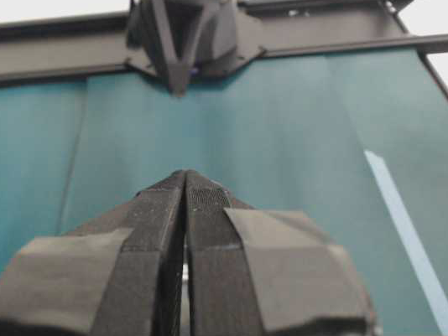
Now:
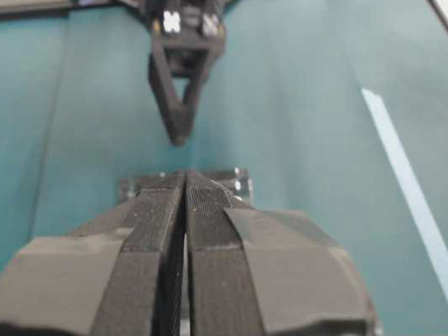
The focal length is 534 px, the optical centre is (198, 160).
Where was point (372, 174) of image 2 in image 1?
[376, 232]
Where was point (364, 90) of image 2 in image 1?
[366, 152]
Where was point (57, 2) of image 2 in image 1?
[77, 69]
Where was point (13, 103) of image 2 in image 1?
[33, 162]
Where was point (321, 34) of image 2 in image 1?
[325, 99]
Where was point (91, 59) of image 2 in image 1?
[107, 121]
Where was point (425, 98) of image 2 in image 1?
[425, 159]
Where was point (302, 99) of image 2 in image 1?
[307, 160]
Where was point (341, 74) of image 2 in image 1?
[344, 137]
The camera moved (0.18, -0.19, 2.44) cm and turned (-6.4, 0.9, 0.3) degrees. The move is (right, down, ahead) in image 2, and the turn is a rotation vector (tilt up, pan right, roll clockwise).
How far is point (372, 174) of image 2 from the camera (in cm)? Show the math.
In image 1: (376, 232)
Lens distortion: small
Without the rotation = (376, 232) rotated by (6.4, -0.9, -0.3) degrees = (365, 171)
Parallax in x = 365 − 372 = -7 px, too small to triangulate
Depth by eye ≈ 43.4 cm
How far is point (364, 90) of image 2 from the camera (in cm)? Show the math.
In image 1: (366, 152)
Lens distortion: small
Without the rotation = (366, 152) rotated by (6.4, -0.9, -0.3) degrees = (358, 91)
Parallax in x = 358 − 364 = -6 px, too small to triangulate
Depth by eye ≈ 50.9 cm
